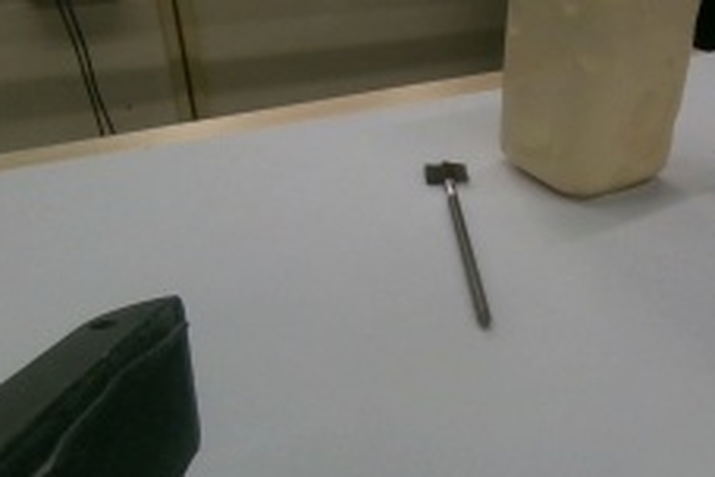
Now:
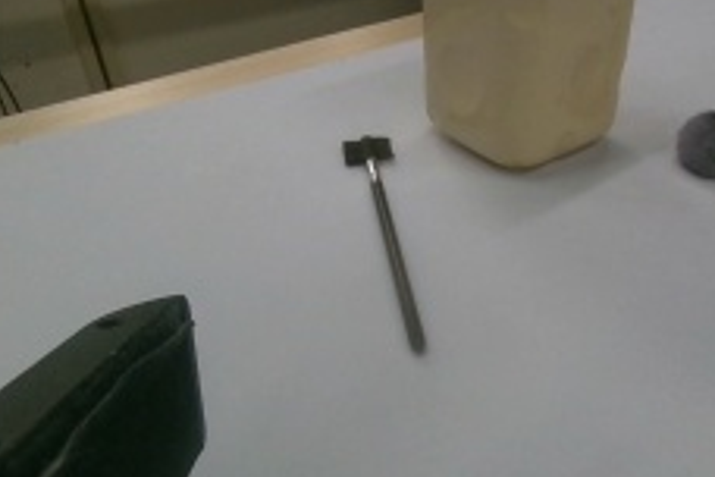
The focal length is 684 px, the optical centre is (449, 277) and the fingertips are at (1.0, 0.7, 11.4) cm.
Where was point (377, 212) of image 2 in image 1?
[452, 220]
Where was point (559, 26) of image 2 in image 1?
[623, 72]
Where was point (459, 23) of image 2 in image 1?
[536, 65]
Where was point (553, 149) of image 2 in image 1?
[611, 181]
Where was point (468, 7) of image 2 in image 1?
[545, 52]
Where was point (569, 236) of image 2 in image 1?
[620, 253]
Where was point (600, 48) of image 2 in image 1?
[657, 95]
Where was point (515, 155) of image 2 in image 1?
[577, 183]
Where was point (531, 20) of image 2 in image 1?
[599, 65]
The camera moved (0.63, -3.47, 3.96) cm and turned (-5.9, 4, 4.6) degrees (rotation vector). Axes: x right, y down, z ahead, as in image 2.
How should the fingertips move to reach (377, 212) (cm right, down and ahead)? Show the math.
Same point in image 1: (452, 220)
Lens distortion: small
With the camera's turn undone = (452, 220) rotated by (5.9, -4, -4.6) degrees = (396, 150)
Shift in y = 150 - 212 = -62 px
Pixels from centre = 150 - 277 = -127 px
Depth = (focal length · move down - pixels from centre · move ahead) / shift = (684 · (-3.47) - (-127) · 3.96) / (-62) = (-2373.48 - (-502.92)) / (-62) = -1870.56 / (-62) = 30.2 cm
Right of the camera = (x - centre x) · depth / focal length = (377 - 449) · 30.2 / 684 = -3.2 cm
Down from the camera = (y - centre y) · depth / focal length = (212 - 277) · 30.2 / 684 = -2.9 cm
From the fingertips = (right, down, depth) - fingertips = (-3.2, -2.9, 30.2) - (1.0, 0.7, 11.4) = (-4.2, -3.6, 18.8) cm
If I closed now, would that point be between the fingertips? no
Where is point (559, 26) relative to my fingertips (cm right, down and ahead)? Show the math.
Same point in image 1: (623, 72)
Lens distortion: small
With the camera's turn undone = (623, 72) rotated by (5.9, -4, -4.6) degrees = (558, -16)
Shift in y = -16 - 26 = -42 px
Pixels from centre = -16 - 277 = -293 px
Depth = (focal length · move down - pixels from centre · move ahead) / shift = (684 · (-3.47) - (-293) · 3.96) / (-42) = (-2373.48 - (-1160.28)) / (-42) = -1213.2 / (-42) = 28.9 cm
Right of the camera = (x - centre x) · depth / focal length = (559 - 449) · 28.9 / 684 = 4.6 cm
Down from the camera = (y - centre y) · depth / focal length = (26 - 277) · 28.9 / 684 = -10.6 cm
From the fingertips = (right, down, depth) - fingertips = (4.6, -10.6, 28.9) - (1.0, 0.7, 11.4) = (3.6, -11.3, 17.5) cm
If I closed now, would that point be between the fingertips? no
